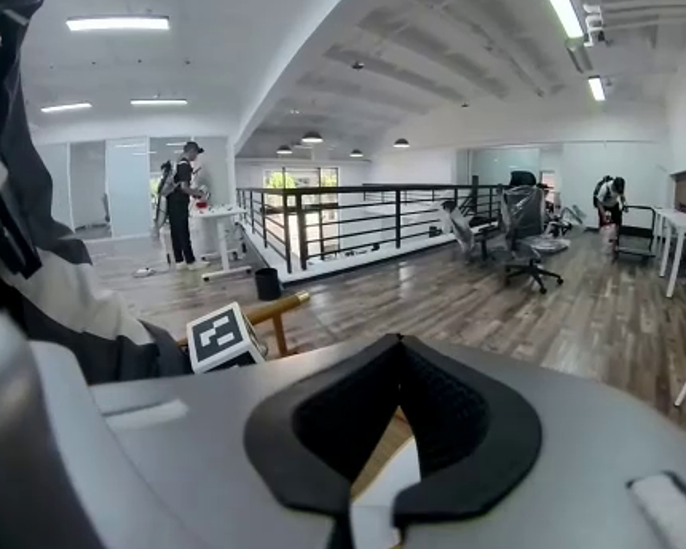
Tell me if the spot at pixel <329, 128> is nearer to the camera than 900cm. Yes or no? Yes
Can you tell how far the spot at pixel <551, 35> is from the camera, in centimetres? 148.9cm
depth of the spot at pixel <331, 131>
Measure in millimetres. 4973mm
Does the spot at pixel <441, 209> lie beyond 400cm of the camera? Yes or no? No
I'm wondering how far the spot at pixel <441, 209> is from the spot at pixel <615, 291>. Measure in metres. 2.291m
